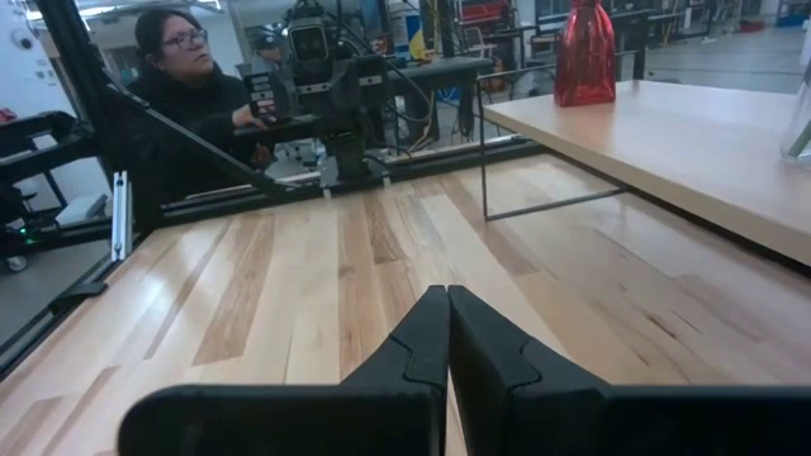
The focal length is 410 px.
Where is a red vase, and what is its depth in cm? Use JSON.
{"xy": [584, 77], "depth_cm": 41.1}
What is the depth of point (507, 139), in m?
0.822
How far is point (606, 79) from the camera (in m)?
0.408
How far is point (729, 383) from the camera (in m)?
0.267
